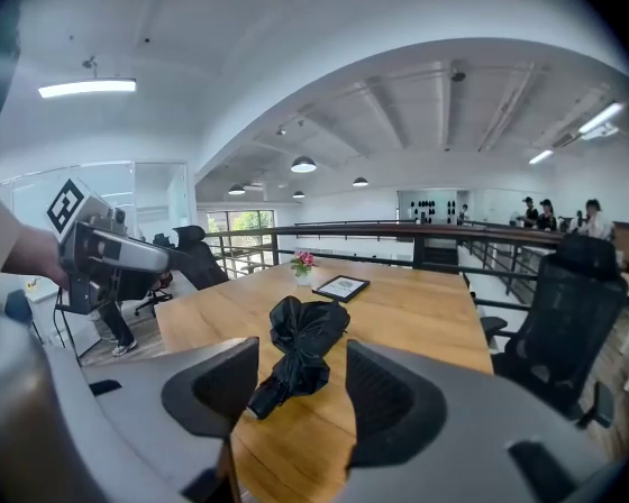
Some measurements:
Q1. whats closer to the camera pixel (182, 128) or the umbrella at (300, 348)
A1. the umbrella at (300, 348)

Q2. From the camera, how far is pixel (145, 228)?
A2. 2.39 meters

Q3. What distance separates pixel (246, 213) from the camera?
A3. 5.86 meters

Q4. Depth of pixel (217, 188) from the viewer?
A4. 4.82 meters

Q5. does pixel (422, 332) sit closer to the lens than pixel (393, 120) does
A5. yes

